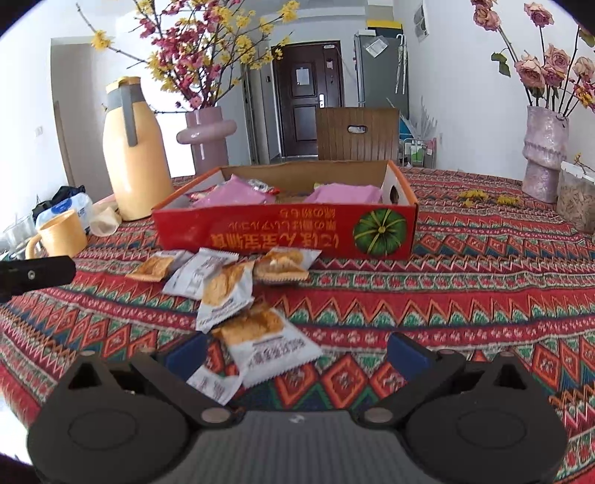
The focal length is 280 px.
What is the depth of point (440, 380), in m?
0.07
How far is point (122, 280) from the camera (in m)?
0.31
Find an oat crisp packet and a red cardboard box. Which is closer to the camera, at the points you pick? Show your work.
Oat crisp packet: at (283, 264), depth ≈ 25.6 cm
Red cardboard box: at (381, 231), depth ≈ 28.4 cm
Depths: 25.6 < 28.4
Closer: oat crisp packet
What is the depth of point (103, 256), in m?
0.39
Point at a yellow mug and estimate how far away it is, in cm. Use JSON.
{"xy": [63, 236], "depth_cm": 37.4}
